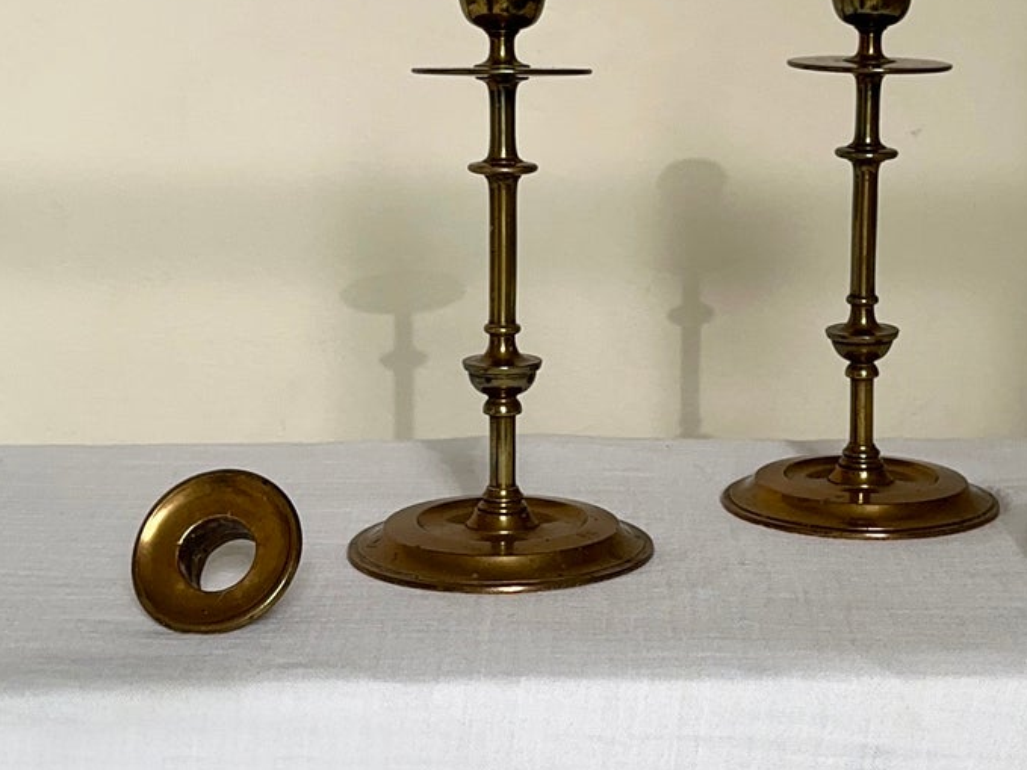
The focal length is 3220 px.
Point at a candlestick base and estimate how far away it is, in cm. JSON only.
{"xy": [480, 554], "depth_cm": 111.7}
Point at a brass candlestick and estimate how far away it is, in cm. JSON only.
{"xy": [505, 365], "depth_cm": 115.0}
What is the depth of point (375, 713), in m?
1.020
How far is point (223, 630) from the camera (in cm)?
106.0
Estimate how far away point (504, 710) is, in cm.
102.2
